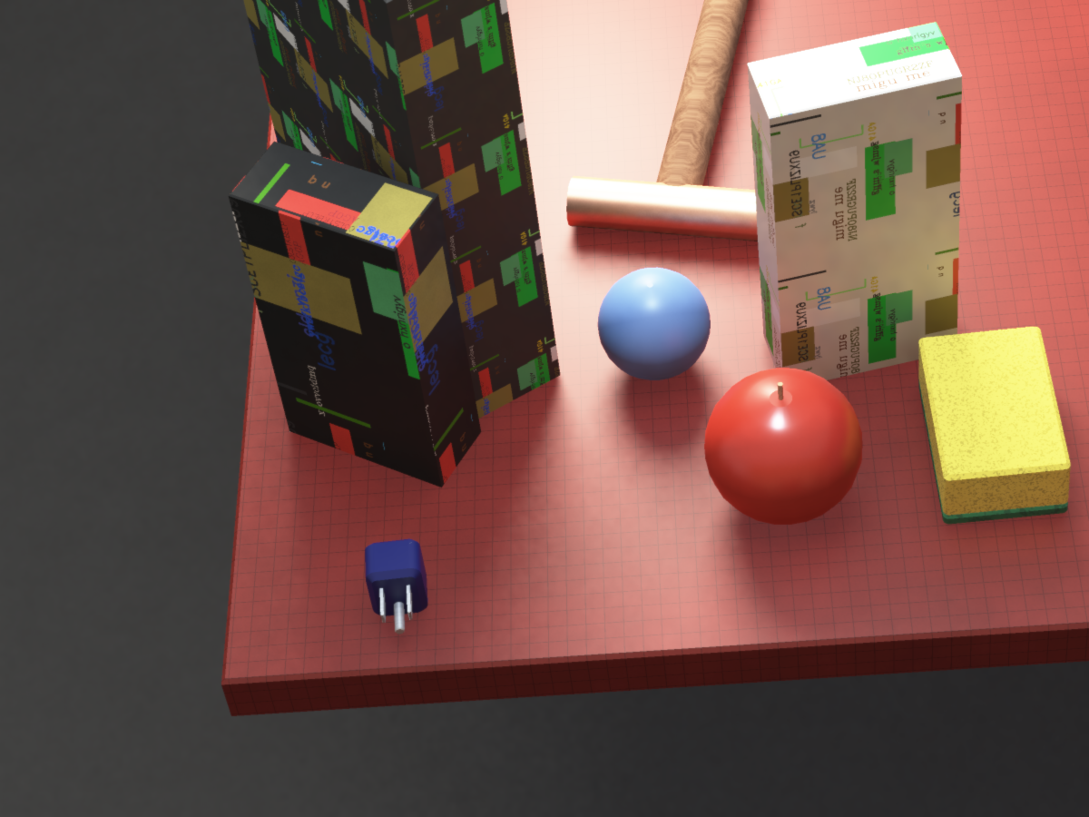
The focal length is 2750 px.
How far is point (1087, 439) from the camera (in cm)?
134.5
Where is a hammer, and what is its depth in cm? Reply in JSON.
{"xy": [682, 154], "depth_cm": 146.8}
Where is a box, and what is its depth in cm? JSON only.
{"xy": [358, 310], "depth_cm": 128.8}
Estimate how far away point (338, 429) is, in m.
1.375
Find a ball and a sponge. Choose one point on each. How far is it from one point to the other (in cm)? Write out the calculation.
Ball: at (653, 323), depth ≈ 135.7 cm
Sponge: at (993, 426), depth ≈ 131.0 cm
Offset across the image ≈ 16.7 cm
Depth offset = 135.7 - 131.0 = 4.7 cm
Distance = sqrt(offset across the image^2 + depth offset^2) = sqrt(16.7^2 + 4.7^2) = 17.3 cm
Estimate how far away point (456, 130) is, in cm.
125.3
